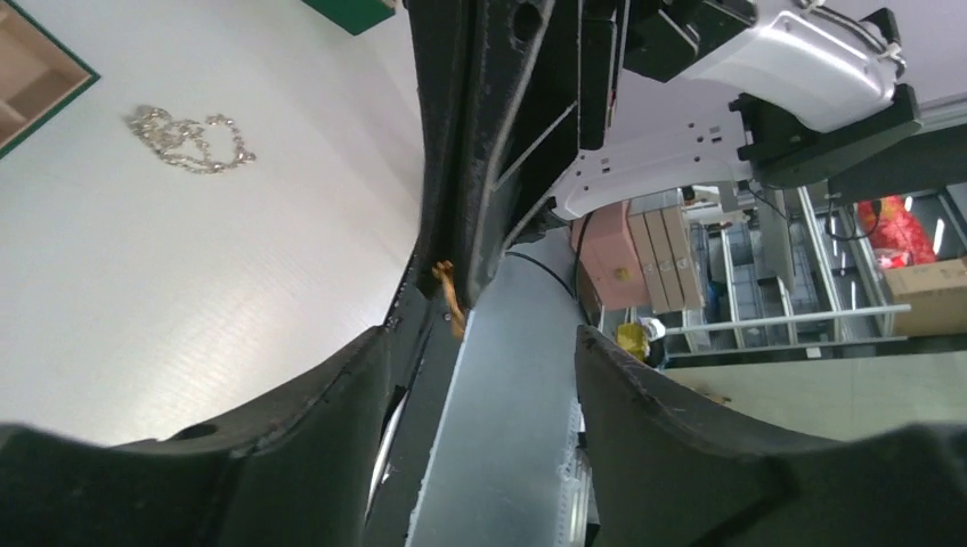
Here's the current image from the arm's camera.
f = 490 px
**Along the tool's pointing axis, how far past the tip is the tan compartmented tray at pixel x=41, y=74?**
17.9 cm

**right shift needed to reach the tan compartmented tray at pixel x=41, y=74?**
no

